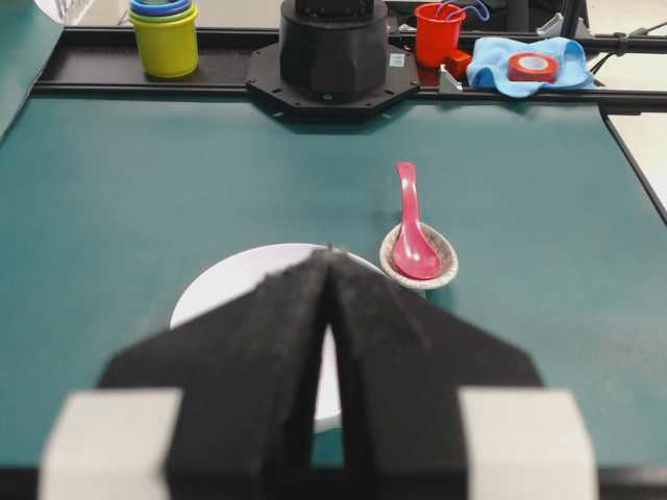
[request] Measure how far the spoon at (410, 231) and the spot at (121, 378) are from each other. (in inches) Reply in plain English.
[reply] Just about 20.0 in.
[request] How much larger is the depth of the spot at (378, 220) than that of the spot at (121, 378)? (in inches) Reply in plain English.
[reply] 22.3 in, approximately.
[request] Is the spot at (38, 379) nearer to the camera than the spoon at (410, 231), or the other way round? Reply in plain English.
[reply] I'd say the spot at (38, 379).
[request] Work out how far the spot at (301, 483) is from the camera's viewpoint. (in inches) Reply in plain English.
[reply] Approximately 2.8 in.
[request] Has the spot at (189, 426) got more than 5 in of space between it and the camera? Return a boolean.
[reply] false
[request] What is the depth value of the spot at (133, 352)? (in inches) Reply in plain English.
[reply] 3.0 in from the camera.
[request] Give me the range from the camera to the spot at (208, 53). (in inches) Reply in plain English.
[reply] That's 37.1 in.
